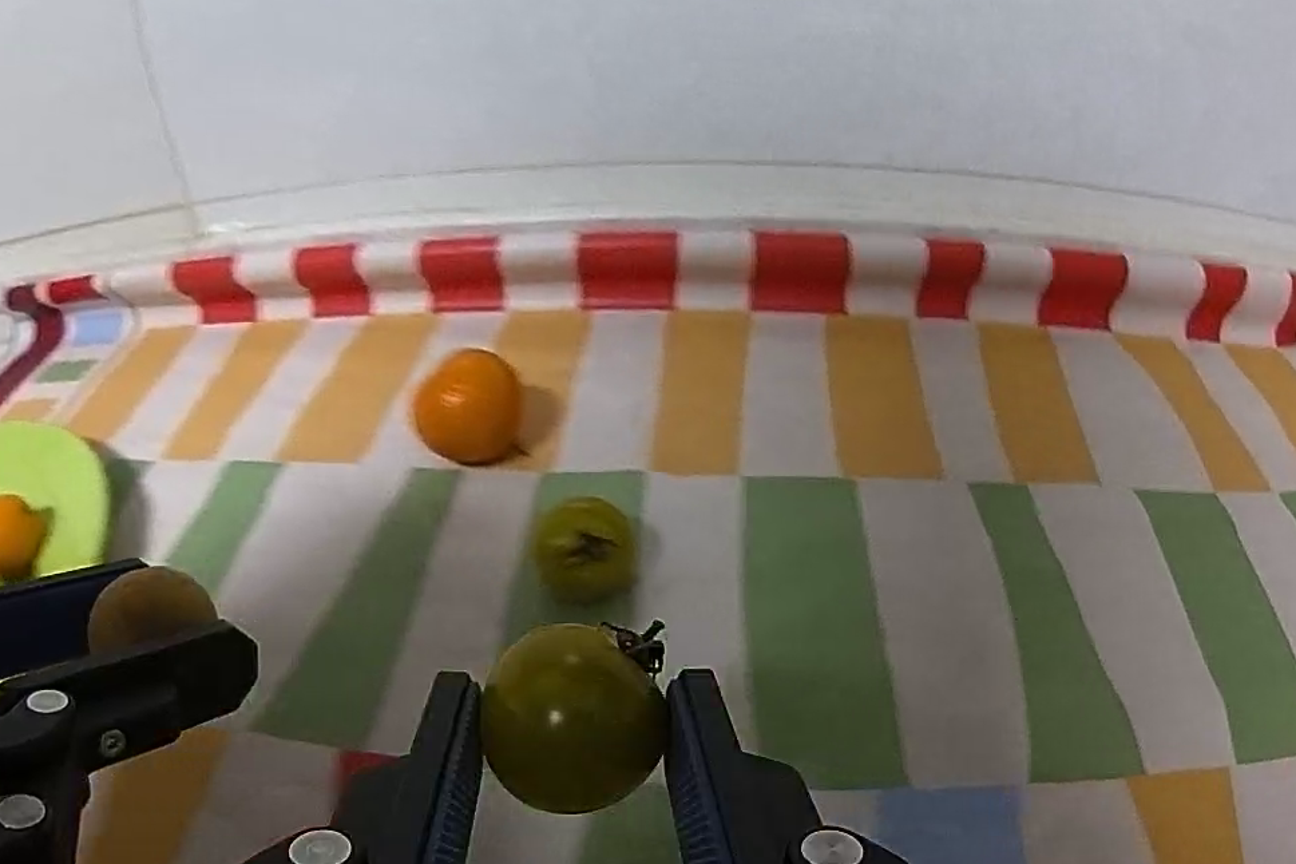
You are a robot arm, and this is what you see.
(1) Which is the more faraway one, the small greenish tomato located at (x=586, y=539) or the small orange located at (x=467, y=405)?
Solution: the small orange
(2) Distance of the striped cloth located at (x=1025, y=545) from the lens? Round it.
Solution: 0.23 metres
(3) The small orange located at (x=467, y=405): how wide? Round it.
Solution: 0.04 metres
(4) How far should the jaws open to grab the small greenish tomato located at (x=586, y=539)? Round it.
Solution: 0.03 metres
